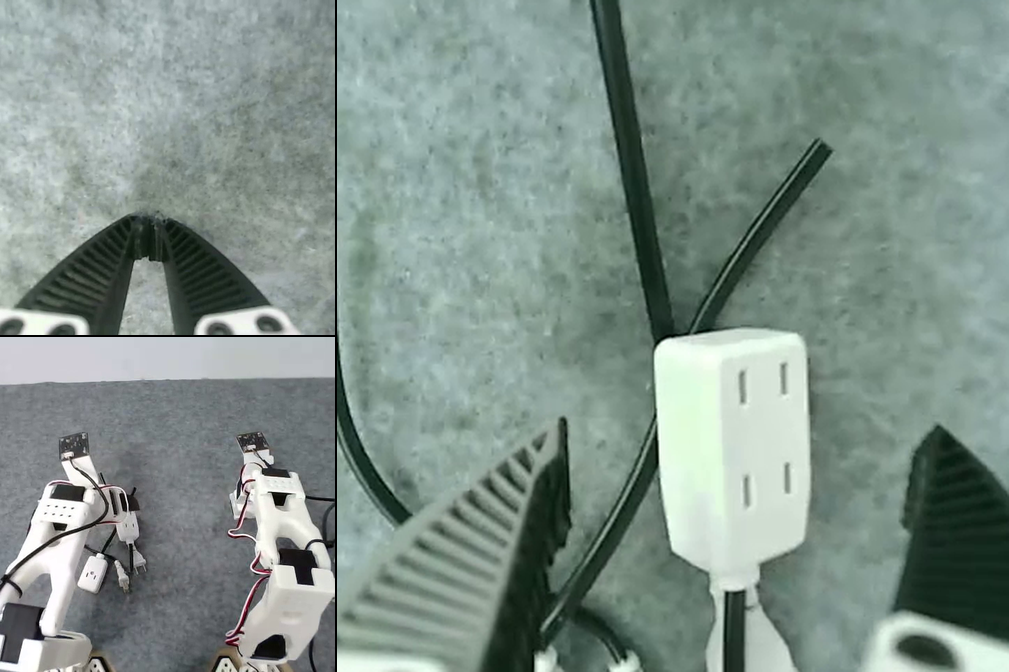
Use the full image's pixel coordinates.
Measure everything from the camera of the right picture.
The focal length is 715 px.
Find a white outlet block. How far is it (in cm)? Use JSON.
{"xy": [728, 411], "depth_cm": 12.8}
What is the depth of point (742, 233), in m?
0.155
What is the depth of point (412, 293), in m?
0.148
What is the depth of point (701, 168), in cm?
15.2
